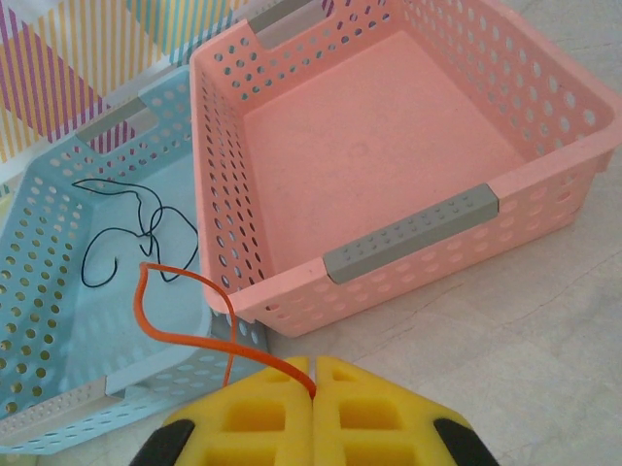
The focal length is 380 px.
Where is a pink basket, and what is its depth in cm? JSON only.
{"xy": [437, 111], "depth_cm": 30.7}
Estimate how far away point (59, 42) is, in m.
0.38
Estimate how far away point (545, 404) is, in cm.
18.3
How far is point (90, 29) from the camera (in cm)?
37.7
